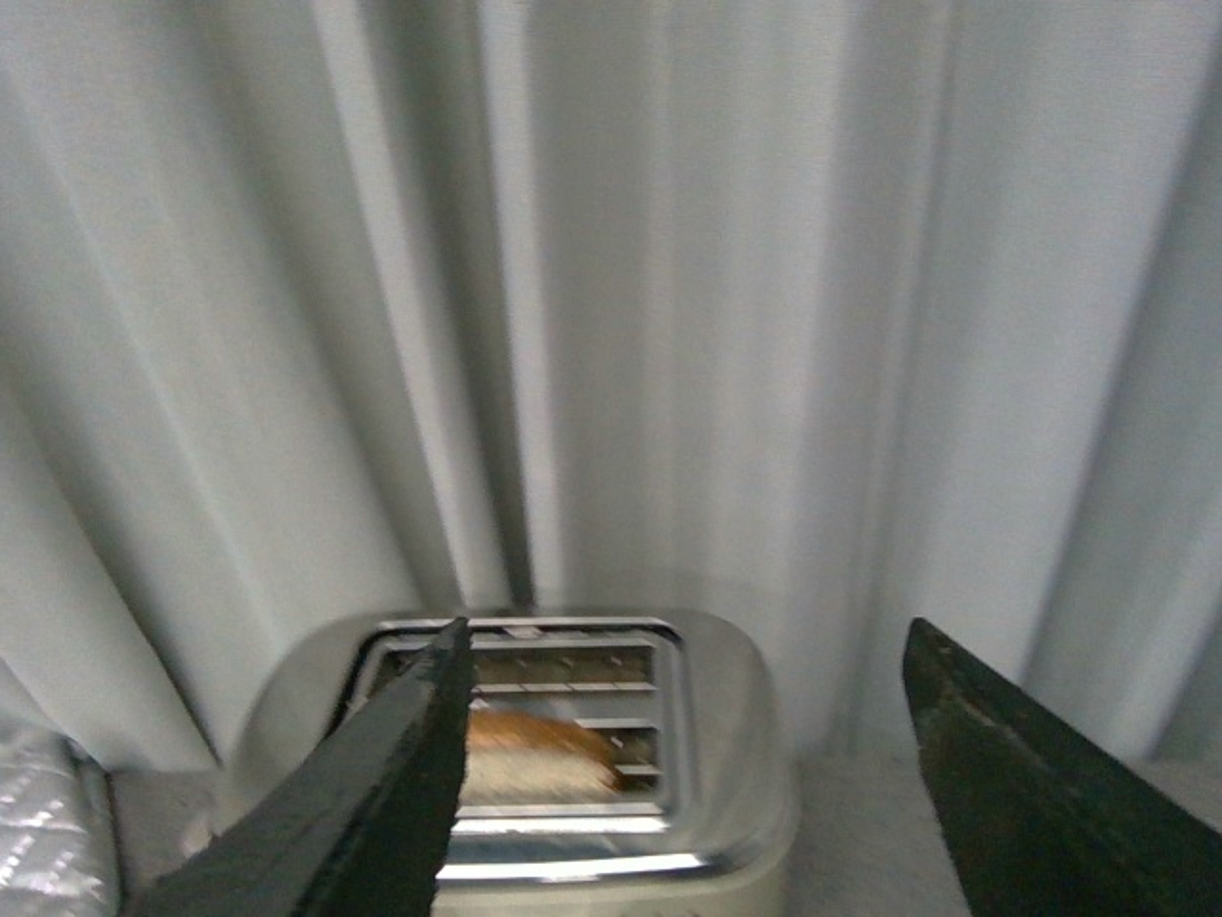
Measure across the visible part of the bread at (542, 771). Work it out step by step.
Real size ≈ 3.4 cm
Edge pixels: (542, 717), (542, 803)
Size in the image = 803 − 717 = 86 px
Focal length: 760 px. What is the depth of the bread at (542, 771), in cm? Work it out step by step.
Distance = focal length × real size ÷ size in the image = 760 × 3.4 ÷ 86 = 30.0 cm
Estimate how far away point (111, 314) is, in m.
0.391
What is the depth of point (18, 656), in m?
0.486
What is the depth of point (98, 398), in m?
0.439
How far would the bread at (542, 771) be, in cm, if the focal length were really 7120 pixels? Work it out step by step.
Distance = focal length × real size ÷ size in the image = 7120 × 3.4 ÷ 86 = 281.5 cm
